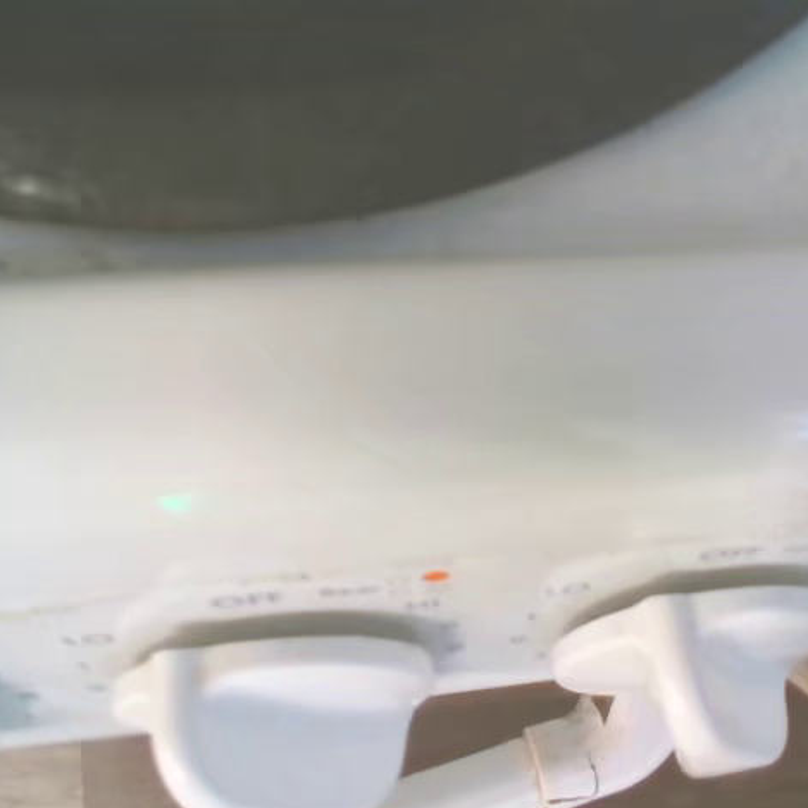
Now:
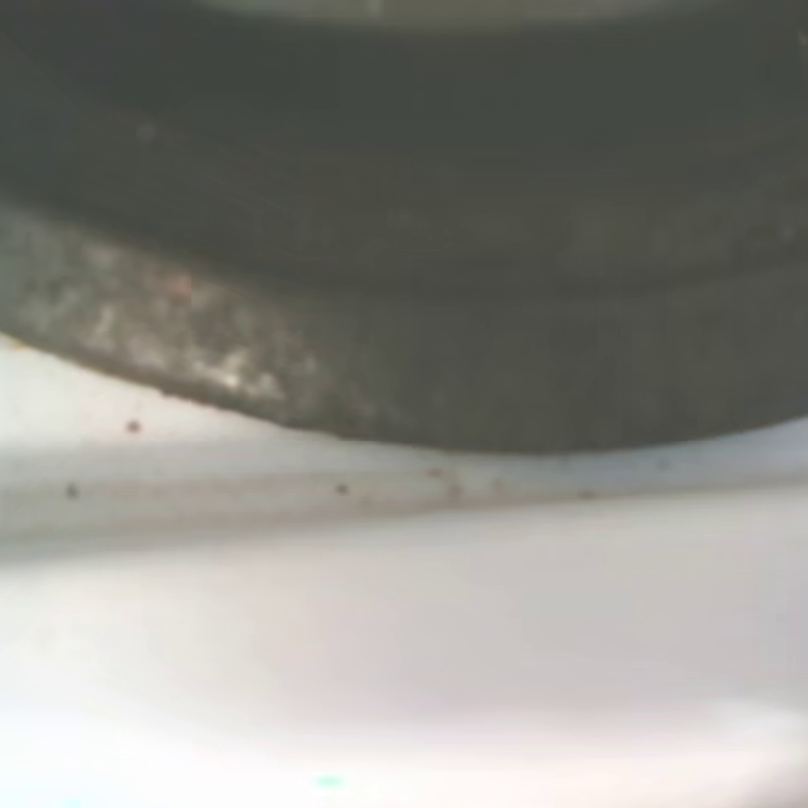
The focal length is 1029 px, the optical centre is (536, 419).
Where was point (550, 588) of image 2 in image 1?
[164, 336]
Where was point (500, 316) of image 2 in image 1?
[128, 106]
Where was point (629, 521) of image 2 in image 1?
[237, 281]
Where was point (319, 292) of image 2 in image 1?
out of view
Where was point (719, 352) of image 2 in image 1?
[323, 144]
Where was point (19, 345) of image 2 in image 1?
out of view
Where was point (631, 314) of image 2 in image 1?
[246, 108]
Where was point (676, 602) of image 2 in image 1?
[278, 351]
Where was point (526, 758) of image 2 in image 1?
[148, 485]
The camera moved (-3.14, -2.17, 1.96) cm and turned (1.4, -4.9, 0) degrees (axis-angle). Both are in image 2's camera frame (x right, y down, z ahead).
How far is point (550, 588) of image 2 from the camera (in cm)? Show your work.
Same point in image 1: (164, 336)
Lens distortion: small
Corrected for the turn = (164, 336) rotated by (-1.4, 4.9, 0) degrees = (261, 363)
Parallax in x = 261 − 550 = -289 px
Pixels from centre = 261 − 536 = -275 px
Depth = (focal length × move right − pixels from centre × move ahead) ÷ parallax = (1029 × (-3.14) − (-275) × 1.96) ÷ (-289) = (-3231.06 − (-539)) ÷ (-289) = -2692.06 ÷ (-289) = 9.3 cm
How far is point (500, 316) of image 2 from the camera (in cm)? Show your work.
Same point in image 1: (128, 106)
Lens distortion: small
Corrected for the turn = (128, 106) rotated by (-1.4, 4.9, 0) degrees = (229, 142)
Parallax in x = 229 − 500 = -271 px
Pixels from centre = 229 − 536 = -307 px
Depth = (focal length × move right − pixels from centre × move ahead) ÷ parallax = (1029 × (-3.14) − (-307) × 1.96) ÷ (-271) = (-3231.06 − (-601.72)) ÷ (-271) = -2629.34 ÷ (-271) = 9.7 cm
